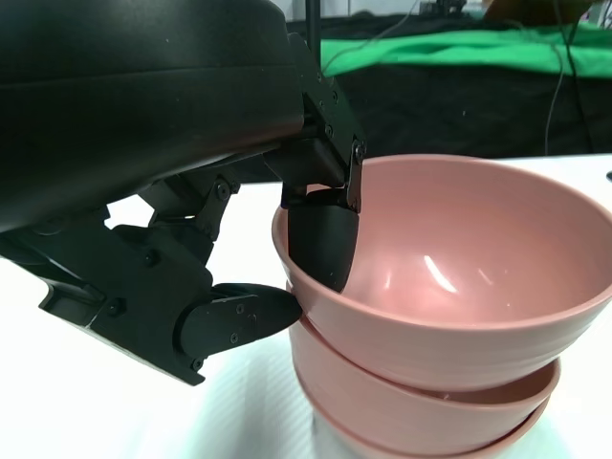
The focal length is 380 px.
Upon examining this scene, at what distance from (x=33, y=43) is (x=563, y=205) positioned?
0.17 meters

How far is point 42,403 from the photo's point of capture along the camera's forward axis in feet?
0.72

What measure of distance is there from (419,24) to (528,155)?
1.483 feet

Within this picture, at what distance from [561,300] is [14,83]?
168 mm

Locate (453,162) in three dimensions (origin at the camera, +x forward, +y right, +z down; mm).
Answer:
(188, 71, -34)

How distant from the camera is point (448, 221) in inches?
7.59

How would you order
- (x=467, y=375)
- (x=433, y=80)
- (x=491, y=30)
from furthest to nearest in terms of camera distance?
(x=491, y=30), (x=433, y=80), (x=467, y=375)

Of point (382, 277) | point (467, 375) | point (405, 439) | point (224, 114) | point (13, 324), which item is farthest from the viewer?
point (13, 324)

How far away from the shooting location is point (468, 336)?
8.9cm

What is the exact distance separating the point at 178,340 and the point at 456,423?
9.0cm

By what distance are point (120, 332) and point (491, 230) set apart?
163 millimetres

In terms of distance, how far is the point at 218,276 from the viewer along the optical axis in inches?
12.44

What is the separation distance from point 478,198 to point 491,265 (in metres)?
0.03

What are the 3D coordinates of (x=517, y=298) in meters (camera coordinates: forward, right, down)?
(0.162, 0.089, 0.030)

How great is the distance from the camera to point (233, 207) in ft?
1.37

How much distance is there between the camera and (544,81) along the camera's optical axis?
69.0 cm

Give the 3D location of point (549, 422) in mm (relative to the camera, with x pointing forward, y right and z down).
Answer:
(199, 126, 102)

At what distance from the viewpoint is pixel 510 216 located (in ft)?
0.57

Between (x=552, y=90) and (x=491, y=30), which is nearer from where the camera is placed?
(x=552, y=90)

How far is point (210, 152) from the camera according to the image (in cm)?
7.3

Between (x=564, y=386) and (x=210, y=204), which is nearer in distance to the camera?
(x=210, y=204)

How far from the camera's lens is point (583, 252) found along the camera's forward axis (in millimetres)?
136

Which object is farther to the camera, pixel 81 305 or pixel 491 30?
pixel 491 30
